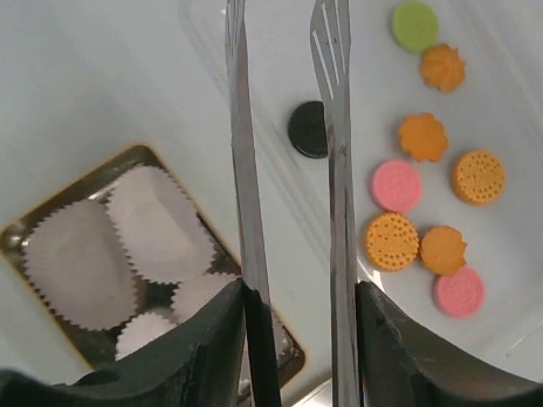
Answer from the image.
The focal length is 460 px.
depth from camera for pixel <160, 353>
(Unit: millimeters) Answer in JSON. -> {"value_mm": 87}
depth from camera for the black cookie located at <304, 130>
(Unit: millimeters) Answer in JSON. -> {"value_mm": 367}
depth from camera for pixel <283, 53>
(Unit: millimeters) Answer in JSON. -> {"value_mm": 385}
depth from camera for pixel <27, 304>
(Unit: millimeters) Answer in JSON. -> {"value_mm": 327}
